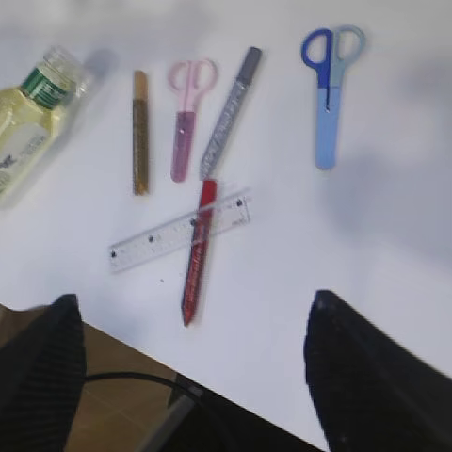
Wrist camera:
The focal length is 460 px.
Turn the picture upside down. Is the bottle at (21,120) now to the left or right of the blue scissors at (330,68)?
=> right
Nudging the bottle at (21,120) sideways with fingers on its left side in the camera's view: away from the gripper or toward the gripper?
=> toward the gripper
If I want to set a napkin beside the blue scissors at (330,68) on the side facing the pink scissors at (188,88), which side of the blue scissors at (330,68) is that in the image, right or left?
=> left
